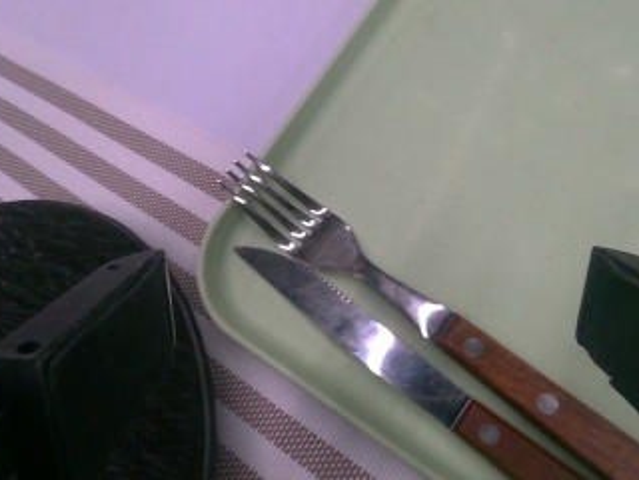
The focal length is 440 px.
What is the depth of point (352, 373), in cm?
15.7
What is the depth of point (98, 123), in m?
0.231
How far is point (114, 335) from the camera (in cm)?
7.1
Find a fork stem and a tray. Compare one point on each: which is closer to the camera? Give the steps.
Fork stem: pixel (422, 311), depth ≈ 15.8 cm
Tray: pixel (516, 133), depth ≈ 17.9 cm
Compare the depths: 15.8 < 17.9
Answer: fork stem
